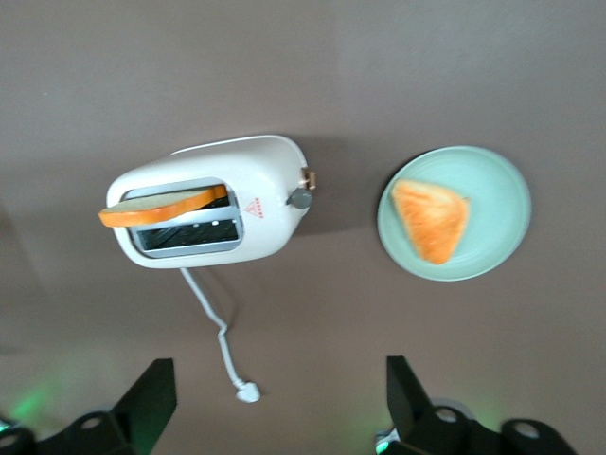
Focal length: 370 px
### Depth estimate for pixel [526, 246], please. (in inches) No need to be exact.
About 21 inches.

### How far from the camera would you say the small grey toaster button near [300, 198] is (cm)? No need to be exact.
Its depth is about 41 centimetres.

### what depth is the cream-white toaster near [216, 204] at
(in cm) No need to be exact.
It's roughly 43 centimetres from the lens.

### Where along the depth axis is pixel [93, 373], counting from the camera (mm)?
Estimated at 773 millimetres.

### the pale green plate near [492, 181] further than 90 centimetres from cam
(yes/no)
No

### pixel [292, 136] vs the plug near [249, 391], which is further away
the plug near [249, 391]

